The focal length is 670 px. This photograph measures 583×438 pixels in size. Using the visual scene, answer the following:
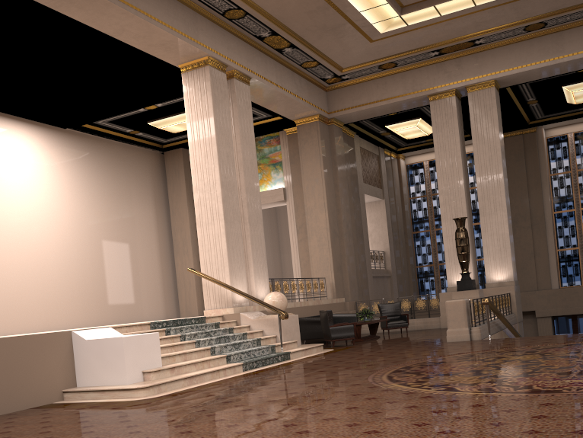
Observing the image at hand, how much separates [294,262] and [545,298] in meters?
9.18

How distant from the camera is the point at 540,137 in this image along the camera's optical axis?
24.2 m

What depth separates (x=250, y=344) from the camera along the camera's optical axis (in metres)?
12.4

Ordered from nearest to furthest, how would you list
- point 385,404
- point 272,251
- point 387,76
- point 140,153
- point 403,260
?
point 385,404
point 387,76
point 140,153
point 403,260
point 272,251

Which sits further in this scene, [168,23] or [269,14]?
[269,14]

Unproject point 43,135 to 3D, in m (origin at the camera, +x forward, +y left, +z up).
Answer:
(17.60, 6.43, 2.13)

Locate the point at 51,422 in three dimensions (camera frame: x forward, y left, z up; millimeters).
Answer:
(7012, 2618, -2199)

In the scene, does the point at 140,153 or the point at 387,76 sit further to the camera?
the point at 140,153

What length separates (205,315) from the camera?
14126 mm

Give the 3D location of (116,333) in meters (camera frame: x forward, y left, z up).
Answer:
(9.99, 2.66, -1.72)

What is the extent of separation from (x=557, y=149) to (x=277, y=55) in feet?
39.9

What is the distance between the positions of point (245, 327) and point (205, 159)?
3.66 meters

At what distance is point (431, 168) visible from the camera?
26383 mm

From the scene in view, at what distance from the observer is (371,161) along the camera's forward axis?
23.7 metres

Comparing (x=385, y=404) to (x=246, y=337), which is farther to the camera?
(x=246, y=337)

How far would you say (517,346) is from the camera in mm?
10667

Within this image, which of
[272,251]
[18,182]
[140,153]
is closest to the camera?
[18,182]

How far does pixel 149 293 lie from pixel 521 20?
12.6 metres

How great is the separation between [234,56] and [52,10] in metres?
4.56

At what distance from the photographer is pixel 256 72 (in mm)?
16288

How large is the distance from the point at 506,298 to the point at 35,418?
41.2 ft

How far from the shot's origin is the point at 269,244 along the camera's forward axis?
28.1m

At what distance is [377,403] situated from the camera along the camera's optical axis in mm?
6263
